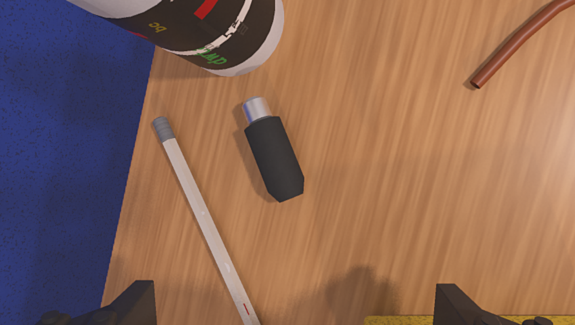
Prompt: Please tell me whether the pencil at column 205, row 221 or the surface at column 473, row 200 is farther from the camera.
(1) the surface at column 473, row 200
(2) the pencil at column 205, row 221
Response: 2

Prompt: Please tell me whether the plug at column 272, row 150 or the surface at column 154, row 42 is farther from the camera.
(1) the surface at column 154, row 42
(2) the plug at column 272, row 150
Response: 2

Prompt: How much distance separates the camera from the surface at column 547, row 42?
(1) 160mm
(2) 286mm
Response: 1

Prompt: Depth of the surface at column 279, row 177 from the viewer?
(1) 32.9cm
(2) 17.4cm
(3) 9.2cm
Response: 2

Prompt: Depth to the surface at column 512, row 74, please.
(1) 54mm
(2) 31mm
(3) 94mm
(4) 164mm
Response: 4

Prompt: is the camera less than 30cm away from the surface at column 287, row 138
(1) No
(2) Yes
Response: 2

